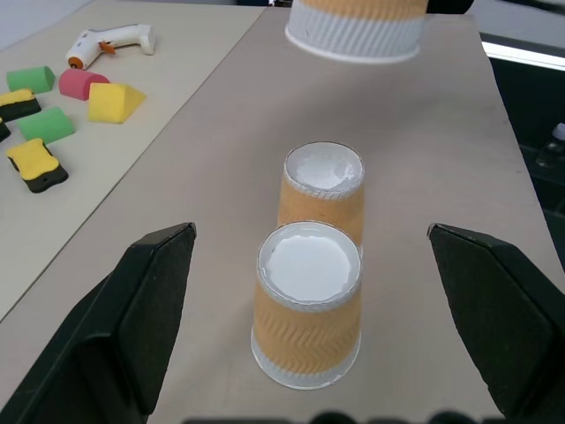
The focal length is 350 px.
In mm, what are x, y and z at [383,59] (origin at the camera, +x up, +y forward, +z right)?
(74, 167, 49)

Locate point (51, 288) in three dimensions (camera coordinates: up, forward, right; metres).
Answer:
(-0.058, 0.267, -0.176)

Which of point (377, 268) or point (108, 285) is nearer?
point (108, 285)

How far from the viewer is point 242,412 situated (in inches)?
7.90

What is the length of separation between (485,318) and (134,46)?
680 mm

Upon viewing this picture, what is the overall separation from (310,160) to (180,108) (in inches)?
11.30

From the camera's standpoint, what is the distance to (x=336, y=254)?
6.77 inches

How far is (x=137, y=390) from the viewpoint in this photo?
0.216ft

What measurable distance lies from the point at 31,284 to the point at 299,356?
8.75 inches

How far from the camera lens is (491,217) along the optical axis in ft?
0.98

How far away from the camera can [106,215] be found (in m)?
0.32

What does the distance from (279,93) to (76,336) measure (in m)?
0.45

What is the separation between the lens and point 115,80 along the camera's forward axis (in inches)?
20.28

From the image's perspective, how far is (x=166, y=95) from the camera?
0.48 m

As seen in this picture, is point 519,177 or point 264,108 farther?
point 264,108

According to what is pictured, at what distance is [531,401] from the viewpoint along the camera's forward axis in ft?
0.21

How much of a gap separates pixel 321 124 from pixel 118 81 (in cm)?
31.8

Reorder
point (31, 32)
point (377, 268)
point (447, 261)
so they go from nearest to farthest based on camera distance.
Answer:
1. point (447, 261)
2. point (377, 268)
3. point (31, 32)

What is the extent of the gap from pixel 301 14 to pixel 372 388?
0.682 ft

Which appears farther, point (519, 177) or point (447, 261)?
point (519, 177)

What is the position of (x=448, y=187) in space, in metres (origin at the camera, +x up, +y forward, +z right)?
(0.024, 0.325, 0.156)

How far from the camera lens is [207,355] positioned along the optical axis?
8.85 inches

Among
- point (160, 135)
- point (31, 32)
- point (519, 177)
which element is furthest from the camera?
point (31, 32)
